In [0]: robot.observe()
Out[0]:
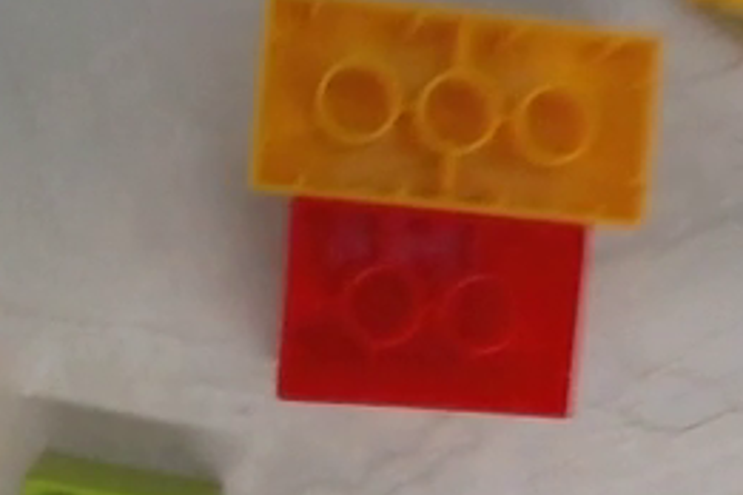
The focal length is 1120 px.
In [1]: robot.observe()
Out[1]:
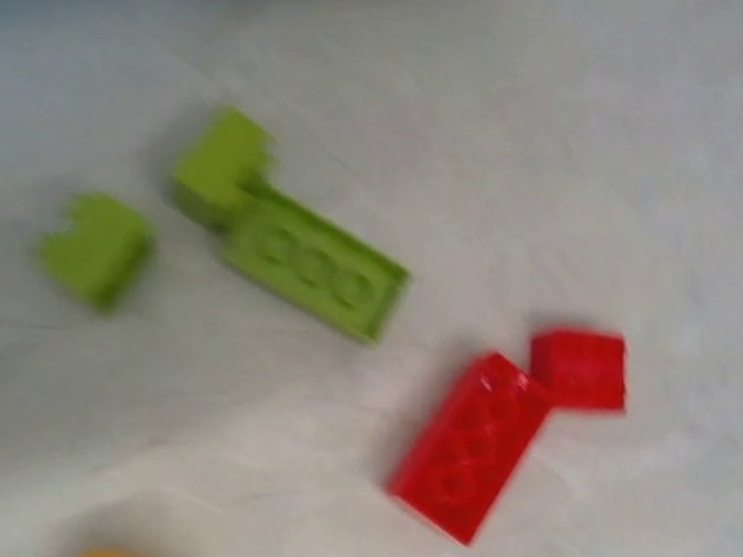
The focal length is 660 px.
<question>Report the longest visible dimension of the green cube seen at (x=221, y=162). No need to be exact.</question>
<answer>~4cm</answer>
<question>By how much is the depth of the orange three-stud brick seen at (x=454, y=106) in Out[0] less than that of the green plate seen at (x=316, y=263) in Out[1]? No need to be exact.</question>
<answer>6cm</answer>
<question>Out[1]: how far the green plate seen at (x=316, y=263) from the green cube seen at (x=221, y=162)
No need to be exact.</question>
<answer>~5cm</answer>
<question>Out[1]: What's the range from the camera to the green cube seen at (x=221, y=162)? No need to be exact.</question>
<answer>~22cm</answer>
